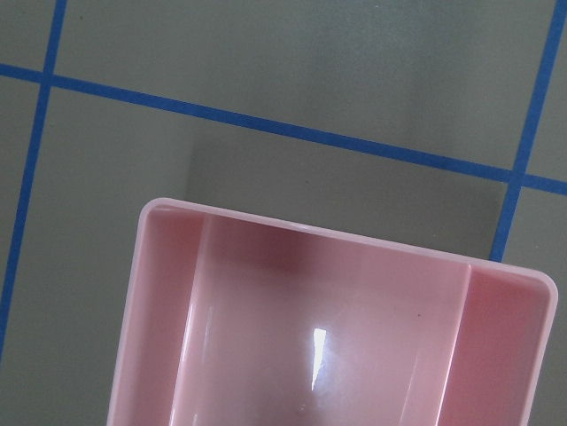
What distance separates pixel (190, 100) from the camera, in centimeters?

Depth: 34.6 cm.

Range to pixel (418, 226), in centimeters?

Looks like 33.1 cm.

Give me the direct distance from pixel (103, 359) to pixel (231, 90). Report lengths in centimeters.

Approximately 26.3 cm.

What is the distance between the camera and pixel (103, 359), in centimeters?

About 36.7 cm.

what depth is pixel (55, 376) at
Report lengths in centimeters.

37.3 cm from the camera.

Depth reading at pixel (13, 389), in centimeters?

Somewhere near 37.8 cm.

Based on this photo, what's the distance between pixel (13, 389) and pixel (190, 100), in centimeters?

Estimated: 31.2 cm.

